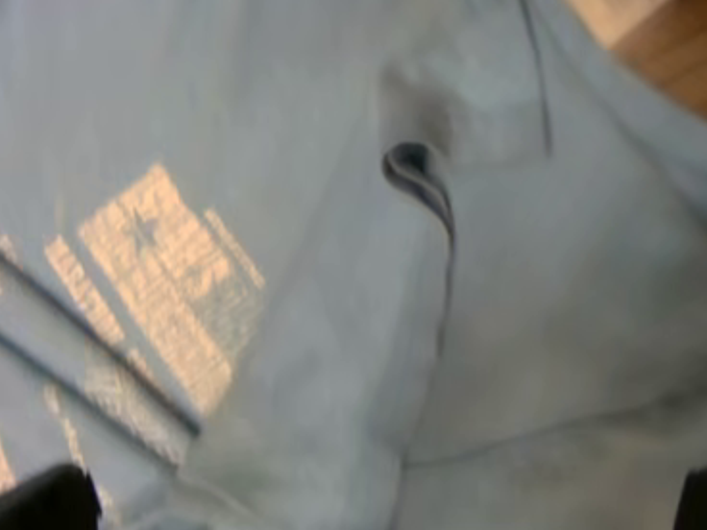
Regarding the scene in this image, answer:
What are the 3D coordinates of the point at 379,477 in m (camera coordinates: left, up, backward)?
(-0.009, -0.074, -0.216)

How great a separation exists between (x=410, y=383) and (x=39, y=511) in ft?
0.458

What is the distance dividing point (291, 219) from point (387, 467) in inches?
3.62

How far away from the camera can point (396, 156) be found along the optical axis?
0.201 metres

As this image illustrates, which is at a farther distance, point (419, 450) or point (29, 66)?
point (29, 66)

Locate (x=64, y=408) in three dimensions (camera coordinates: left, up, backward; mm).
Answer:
(122, -61, -269)

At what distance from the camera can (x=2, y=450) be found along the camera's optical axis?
0.941 ft

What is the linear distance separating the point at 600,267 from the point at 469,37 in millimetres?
80

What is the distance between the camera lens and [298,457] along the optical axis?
22.8cm

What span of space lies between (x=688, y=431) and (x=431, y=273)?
0.089m

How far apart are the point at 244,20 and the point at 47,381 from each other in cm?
17.2

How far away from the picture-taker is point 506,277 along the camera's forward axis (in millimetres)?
192

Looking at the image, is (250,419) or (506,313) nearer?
(506,313)

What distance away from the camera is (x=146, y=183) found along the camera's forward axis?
0.787 feet

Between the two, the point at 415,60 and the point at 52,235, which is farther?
the point at 52,235

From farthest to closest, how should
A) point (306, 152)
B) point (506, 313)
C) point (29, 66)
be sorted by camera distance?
point (29, 66) > point (306, 152) > point (506, 313)

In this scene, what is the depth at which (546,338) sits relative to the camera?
0.189m

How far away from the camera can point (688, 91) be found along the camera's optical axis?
16.7cm

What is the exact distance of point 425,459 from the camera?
209 mm

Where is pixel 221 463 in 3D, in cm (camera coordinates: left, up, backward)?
(5.0, -7.6, -24.1)

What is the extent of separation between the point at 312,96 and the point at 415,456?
126 millimetres

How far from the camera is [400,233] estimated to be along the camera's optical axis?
0.203 m

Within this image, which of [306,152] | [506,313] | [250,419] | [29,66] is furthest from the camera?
[29,66]
